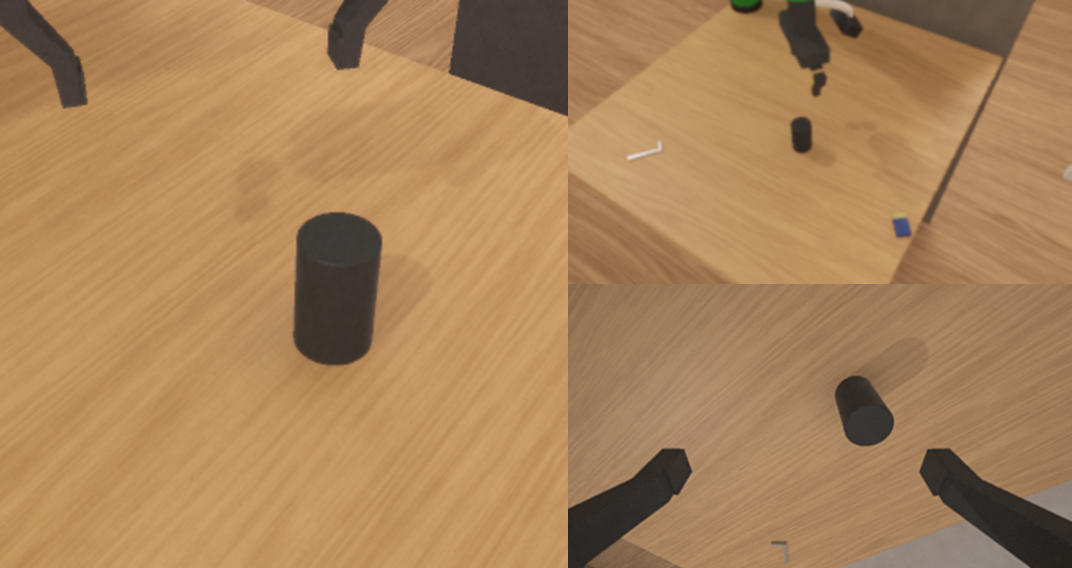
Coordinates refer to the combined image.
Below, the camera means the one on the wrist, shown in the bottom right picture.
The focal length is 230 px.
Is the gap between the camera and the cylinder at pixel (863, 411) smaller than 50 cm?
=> Yep.
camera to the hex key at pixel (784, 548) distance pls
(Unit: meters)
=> Roughly 0.38 m from the viewpoint.
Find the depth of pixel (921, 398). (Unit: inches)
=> The depth is 10 in.
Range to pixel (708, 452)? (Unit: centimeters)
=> Roughly 27 cm.
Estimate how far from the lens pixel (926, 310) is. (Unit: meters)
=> Approximately 0.21 m.
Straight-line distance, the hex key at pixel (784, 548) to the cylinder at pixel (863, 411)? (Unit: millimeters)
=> Straight line: 312 mm.
